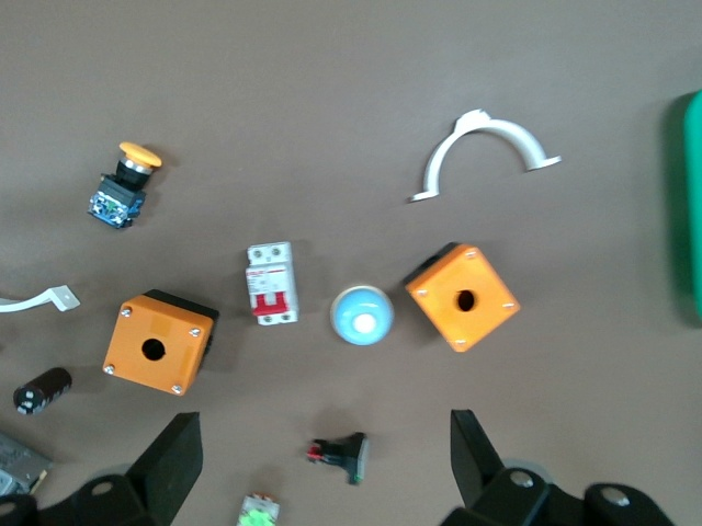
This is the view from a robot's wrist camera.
Prompt: Which way should the gripper drift, left or right, to bump into the orange box at (459, 290)?
Response: right

Prompt: If you average the pixel positions of the circuit breaker at (269, 273) and the capacitor at (37, 393), is the result to the left or right of the capacitor at (37, 393)?
Response: right

Prompt: If the image is split into two equal columns numbered 0 and 1 from the right, which holds the capacitor at (37, 393), column 1 or column 0?
Response: column 1

Prompt: Is the gripper's right side, from the camera's view, the side facing the circuit breaker at (269, 273)?
Response: no

Prompt: If I flick the orange box at (459, 290) sideways toward whichever left-or-right border of the image is closest, does it go left or right?
Response: right

